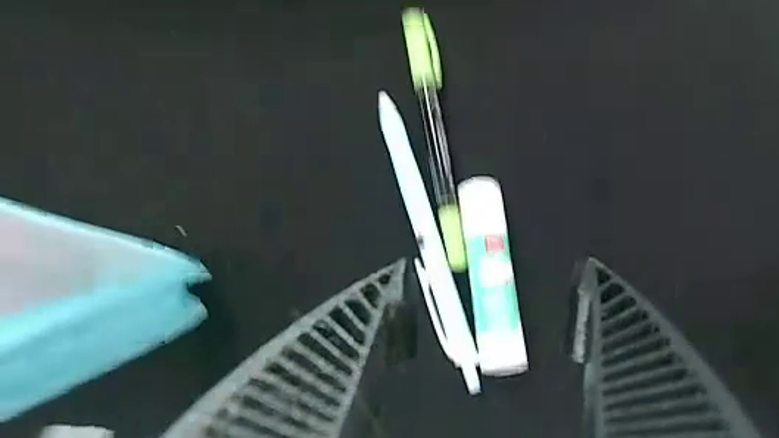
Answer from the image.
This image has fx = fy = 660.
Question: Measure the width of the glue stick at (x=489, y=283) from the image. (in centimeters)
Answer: 1.9

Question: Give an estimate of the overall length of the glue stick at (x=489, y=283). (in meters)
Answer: 0.086

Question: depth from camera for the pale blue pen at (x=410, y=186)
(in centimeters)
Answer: 30.2

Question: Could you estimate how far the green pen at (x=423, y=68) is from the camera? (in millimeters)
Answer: 319

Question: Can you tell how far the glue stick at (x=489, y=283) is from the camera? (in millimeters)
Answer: 275

